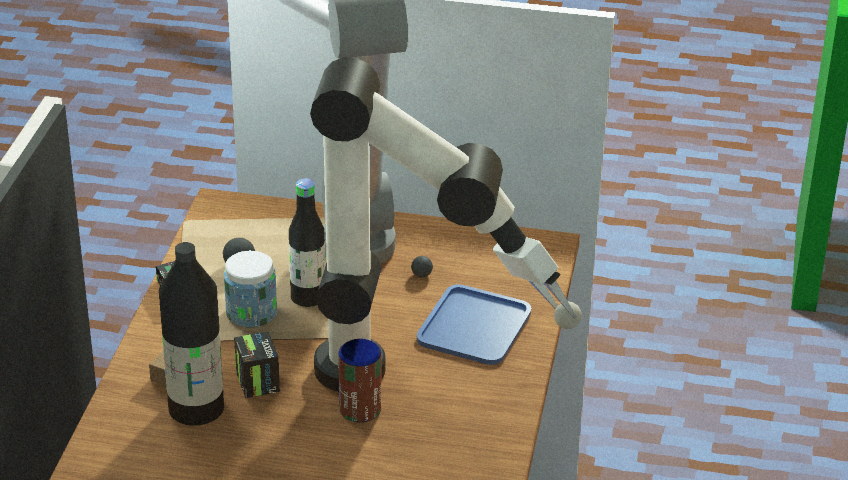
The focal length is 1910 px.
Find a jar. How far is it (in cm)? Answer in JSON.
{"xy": [250, 289], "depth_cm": 313.8}
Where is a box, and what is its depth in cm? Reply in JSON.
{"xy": [257, 364], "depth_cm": 301.5}
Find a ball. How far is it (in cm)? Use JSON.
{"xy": [566, 317], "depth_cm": 295.6}
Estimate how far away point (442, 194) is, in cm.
282.4
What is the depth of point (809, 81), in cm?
556.5
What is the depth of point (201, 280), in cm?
286.3
